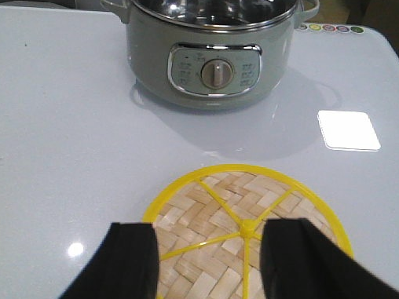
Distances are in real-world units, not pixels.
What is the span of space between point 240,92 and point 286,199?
0.16 meters

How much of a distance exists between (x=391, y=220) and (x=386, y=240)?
0.095 feet

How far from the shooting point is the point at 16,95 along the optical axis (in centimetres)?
56.4

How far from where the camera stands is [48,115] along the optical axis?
0.54 meters

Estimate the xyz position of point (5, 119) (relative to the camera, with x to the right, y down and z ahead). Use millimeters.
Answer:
(-260, -40, 527)

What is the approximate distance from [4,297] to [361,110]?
52.0cm

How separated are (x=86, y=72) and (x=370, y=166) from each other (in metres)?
0.44

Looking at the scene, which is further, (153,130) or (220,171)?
(153,130)

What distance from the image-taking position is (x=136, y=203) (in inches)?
17.50

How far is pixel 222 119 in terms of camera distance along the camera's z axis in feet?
1.82

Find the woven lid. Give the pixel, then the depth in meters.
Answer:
[246,232], 0.374 meters

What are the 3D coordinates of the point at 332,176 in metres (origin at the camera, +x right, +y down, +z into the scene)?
(0.169, 0.034, 0.492)

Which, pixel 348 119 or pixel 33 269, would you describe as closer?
pixel 33 269

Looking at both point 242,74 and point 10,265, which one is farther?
point 242,74

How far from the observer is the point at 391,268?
1.333 feet

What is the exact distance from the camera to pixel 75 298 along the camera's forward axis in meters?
0.08

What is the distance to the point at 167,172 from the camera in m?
0.48

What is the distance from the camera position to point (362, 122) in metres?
0.57
